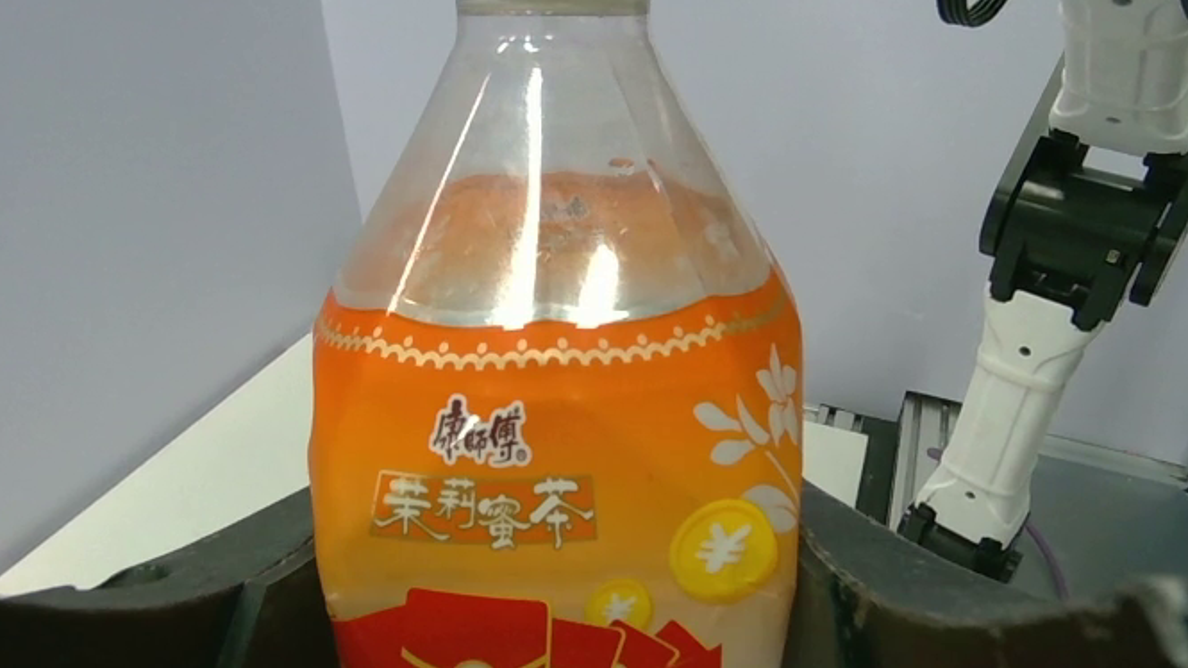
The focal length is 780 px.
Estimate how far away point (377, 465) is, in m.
0.081
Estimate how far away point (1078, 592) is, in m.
0.675
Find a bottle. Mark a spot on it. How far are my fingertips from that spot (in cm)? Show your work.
Where the fingertips would meet: at (581, 433), depth ≈ 14.9 cm
Bottle: at (558, 452), depth ≈ 7.8 cm
Forward = object depth - fingertip depth = 7.8 - 14.9 = -7.1 cm
Right of the fingertips ≈ 0.0 cm
Down from the fingertips ≈ -0.6 cm
Total distance = √(forward² + right² + down²) = √((-7.1)² + 0.0² + (-0.6)²) = 7.1 cm
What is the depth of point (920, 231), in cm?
78.7
